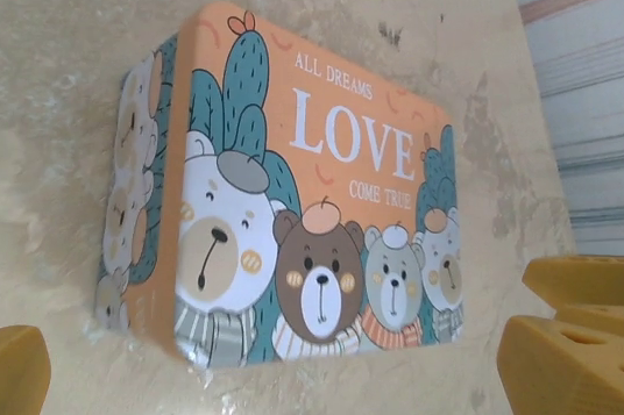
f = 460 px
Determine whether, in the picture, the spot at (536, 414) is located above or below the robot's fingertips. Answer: Below.
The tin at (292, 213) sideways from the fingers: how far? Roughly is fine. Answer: Right by 9 mm.
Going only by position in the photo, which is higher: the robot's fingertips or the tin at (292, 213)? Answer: The tin at (292, 213).
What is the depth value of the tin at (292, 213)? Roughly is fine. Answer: 173 mm.
